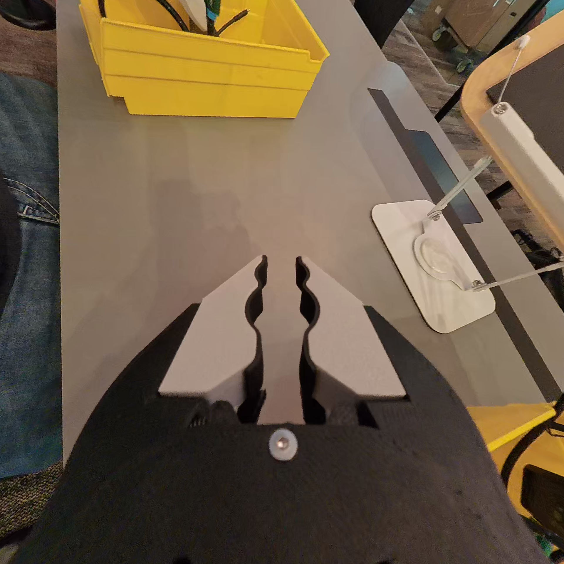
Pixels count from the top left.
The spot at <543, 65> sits 245 mm from the camera.
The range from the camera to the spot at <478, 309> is 379 mm.
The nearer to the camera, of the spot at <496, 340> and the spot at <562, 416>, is the spot at <562, 416>.
